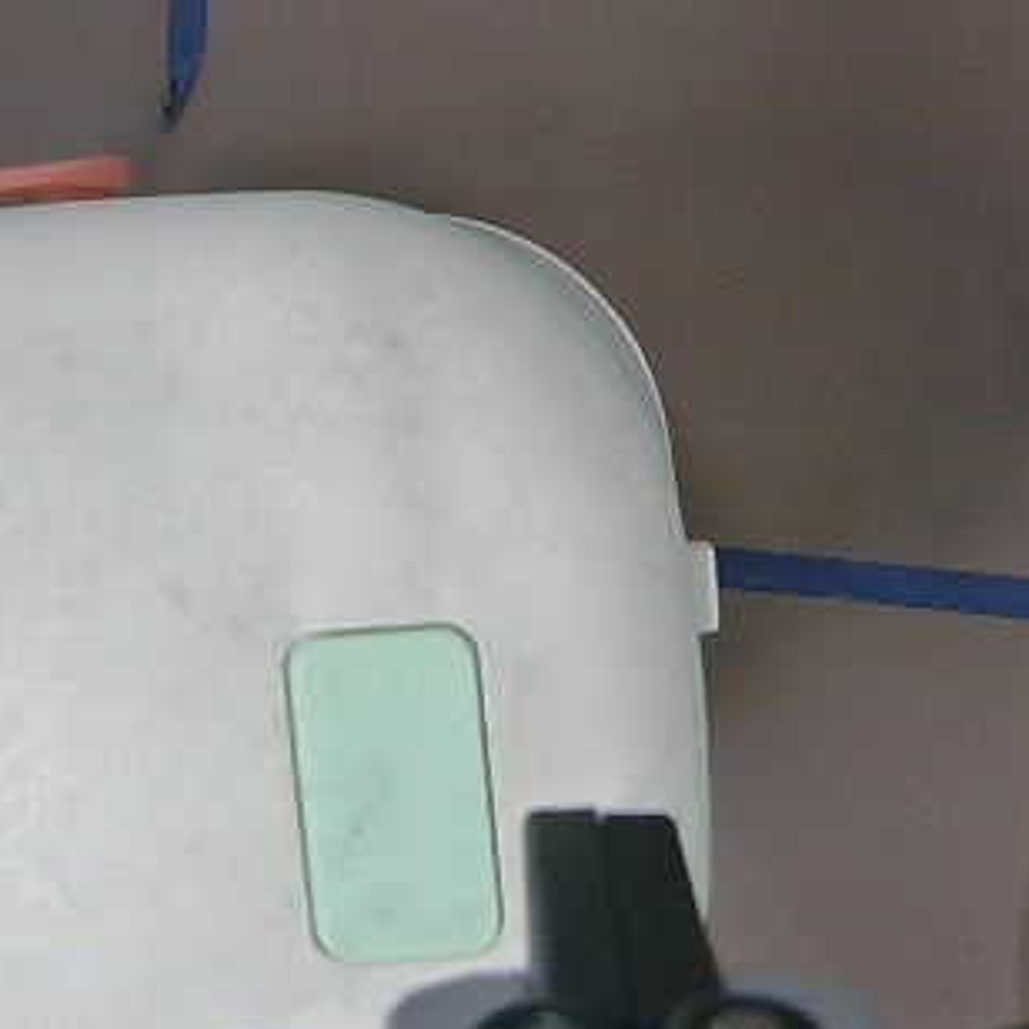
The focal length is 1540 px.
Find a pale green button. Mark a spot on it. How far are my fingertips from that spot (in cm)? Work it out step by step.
Where the fingertips would meet: pixel (602, 917), depth ≈ 16.0 cm
Pale green button: pixel (385, 699), depth ≈ 20.1 cm
Forward = object depth − fingertip depth = 20.1 − 16.0 = 4.1 cm
Right of the fingertips ≈ -2.5 cm
Down from the fingertips ≈ -1.3 cm
Straight-line distance = √(forward² + right² + down²) = √(4.1² + (-2.5)² + (-1.3)²) = 5.0 cm
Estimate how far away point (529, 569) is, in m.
0.201
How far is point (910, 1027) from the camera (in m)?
0.384
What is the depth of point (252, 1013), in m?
0.207
